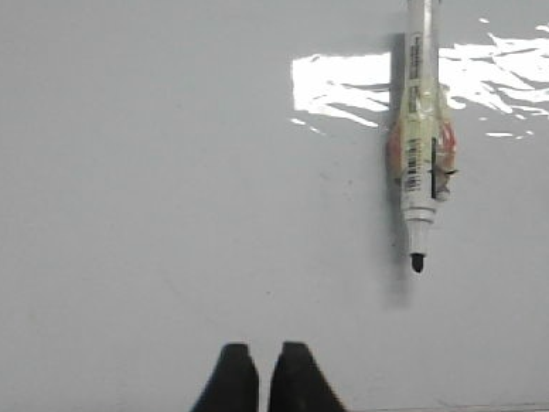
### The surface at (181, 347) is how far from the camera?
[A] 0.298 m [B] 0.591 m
[A]

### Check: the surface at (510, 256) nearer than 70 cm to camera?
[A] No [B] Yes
[B]

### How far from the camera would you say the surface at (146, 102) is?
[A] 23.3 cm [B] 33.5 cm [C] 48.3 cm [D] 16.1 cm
[B]

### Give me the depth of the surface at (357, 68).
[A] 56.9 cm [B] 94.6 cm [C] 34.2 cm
[C]

